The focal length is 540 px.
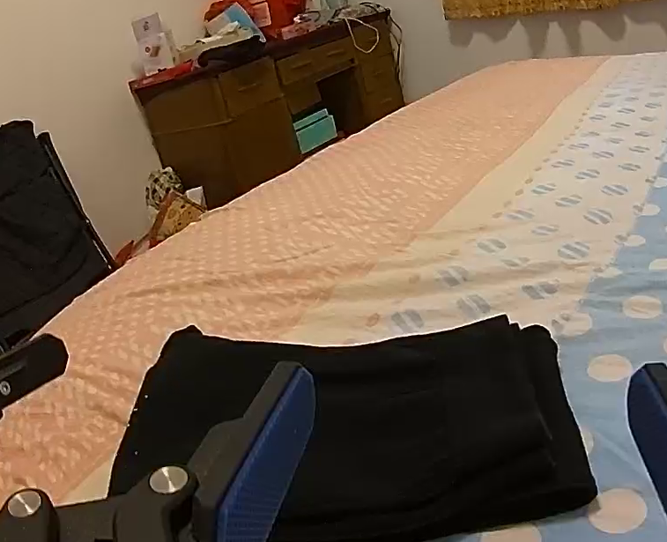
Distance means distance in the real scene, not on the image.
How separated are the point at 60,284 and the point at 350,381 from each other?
1.68 m

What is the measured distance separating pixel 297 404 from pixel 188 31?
2500 mm

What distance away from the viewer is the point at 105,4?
6.352ft

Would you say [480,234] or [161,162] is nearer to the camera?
[480,234]

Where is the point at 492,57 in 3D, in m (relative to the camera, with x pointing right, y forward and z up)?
(0.698, 2.266, 0.978)

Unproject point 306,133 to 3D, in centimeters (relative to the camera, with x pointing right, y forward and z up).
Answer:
(-12.7, 224.0, 57.1)

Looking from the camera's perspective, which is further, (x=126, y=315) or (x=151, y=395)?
(x=126, y=315)

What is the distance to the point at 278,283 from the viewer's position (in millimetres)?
564

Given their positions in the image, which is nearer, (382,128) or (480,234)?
(480,234)

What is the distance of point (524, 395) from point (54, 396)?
42.3 centimetres

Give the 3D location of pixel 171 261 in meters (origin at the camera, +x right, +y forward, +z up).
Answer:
(-0.211, 0.680, 0.010)

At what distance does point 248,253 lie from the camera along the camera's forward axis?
64.1cm

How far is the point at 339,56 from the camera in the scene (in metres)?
2.25

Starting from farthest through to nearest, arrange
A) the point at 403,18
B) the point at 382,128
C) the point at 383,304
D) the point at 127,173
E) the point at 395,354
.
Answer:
the point at 403,18 > the point at 127,173 > the point at 382,128 > the point at 383,304 > the point at 395,354

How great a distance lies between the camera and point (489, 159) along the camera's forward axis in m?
0.74

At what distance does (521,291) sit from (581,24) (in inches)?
79.62

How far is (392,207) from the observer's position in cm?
66.6

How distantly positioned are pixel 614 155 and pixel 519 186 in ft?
0.48

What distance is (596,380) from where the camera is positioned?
32.1 centimetres

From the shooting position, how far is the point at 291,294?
20.99 inches

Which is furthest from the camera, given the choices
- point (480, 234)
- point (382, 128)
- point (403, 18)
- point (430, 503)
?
point (403, 18)

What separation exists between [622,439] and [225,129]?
1812 mm

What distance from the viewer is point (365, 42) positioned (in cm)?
234.1
